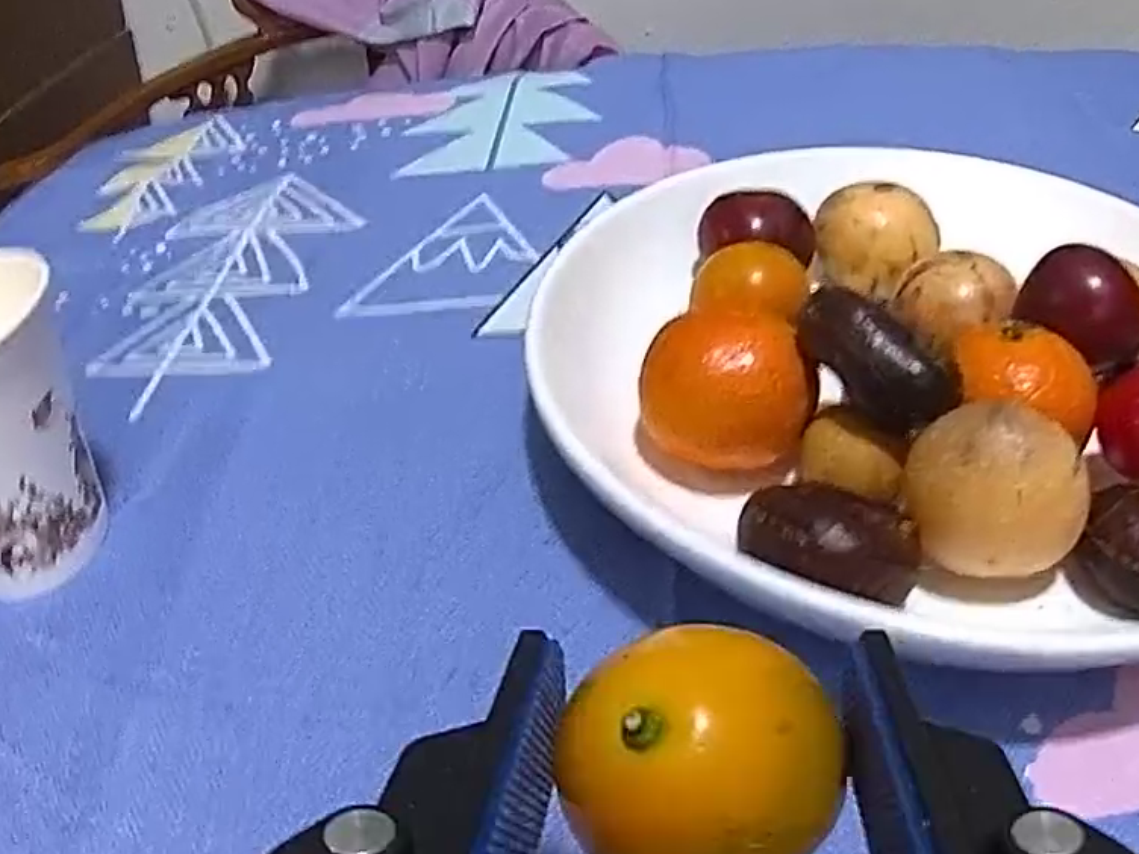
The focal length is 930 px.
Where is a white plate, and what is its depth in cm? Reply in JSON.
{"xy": [617, 282], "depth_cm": 30.4}
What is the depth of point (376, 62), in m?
1.035
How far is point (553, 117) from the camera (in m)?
0.471
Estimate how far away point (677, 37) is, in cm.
130.1
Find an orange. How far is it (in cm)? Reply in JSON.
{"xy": [700, 754], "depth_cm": 10.0}
